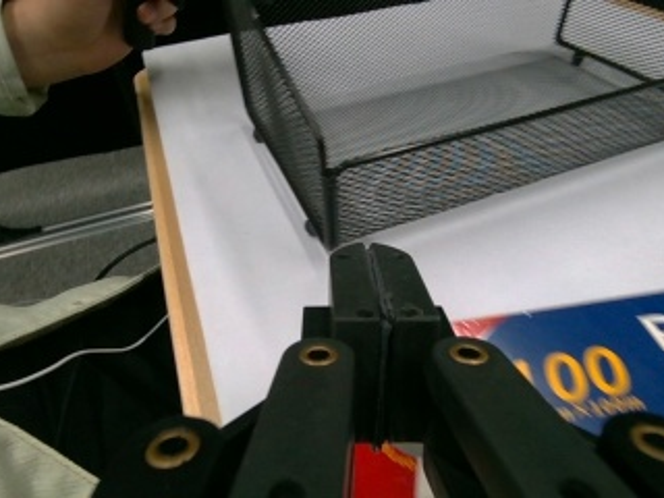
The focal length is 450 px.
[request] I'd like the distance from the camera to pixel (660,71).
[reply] 14 in
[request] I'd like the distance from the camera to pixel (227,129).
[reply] 14 in
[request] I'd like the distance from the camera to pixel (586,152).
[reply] 11 in
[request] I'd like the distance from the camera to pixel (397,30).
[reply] 19 in
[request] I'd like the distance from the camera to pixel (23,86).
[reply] 14 in
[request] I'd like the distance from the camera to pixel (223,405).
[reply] 7 in
